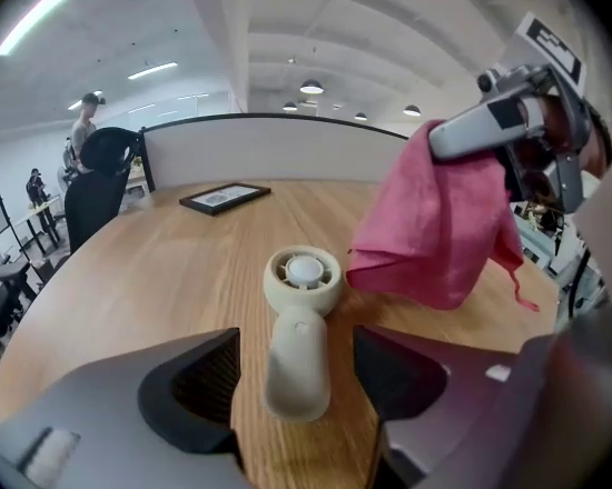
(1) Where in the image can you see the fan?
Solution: (304, 279)
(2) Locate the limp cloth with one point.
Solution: (437, 225)
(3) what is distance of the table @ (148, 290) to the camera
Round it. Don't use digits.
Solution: Fifteen centimetres
